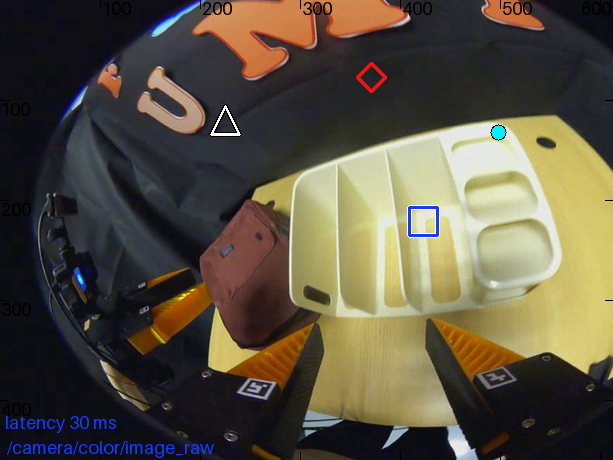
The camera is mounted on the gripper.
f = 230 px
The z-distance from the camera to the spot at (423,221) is 15.6 in.
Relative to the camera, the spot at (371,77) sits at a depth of 14.0 in.
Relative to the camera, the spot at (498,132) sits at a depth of 7.4 in.
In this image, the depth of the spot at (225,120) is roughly 20.3 in.
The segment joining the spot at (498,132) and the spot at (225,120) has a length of 23.8 in.
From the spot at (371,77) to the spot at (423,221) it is 14.4 in.
